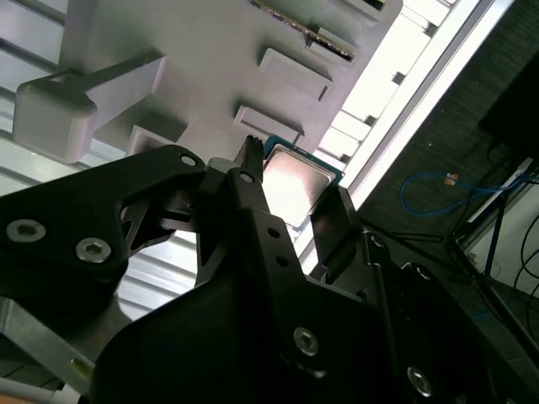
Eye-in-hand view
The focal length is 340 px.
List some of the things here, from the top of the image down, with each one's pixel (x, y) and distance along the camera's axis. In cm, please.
blue cable: [481, 192]; 127.4 cm
black metal stand: [481, 280]; 102.3 cm

